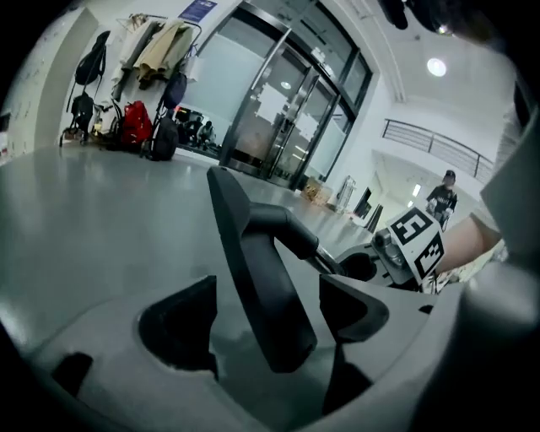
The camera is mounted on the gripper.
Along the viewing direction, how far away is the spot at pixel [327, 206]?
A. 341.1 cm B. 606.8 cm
A. 341.1 cm
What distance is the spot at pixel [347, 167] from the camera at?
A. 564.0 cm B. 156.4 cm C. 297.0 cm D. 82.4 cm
C. 297.0 cm
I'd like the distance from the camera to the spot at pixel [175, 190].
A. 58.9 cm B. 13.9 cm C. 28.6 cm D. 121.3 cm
A. 58.9 cm
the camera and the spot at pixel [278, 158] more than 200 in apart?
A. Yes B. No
B. No
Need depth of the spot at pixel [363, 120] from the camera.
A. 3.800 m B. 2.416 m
B. 2.416 m
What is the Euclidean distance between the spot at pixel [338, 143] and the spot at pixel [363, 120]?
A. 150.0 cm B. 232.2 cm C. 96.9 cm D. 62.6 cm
C. 96.9 cm
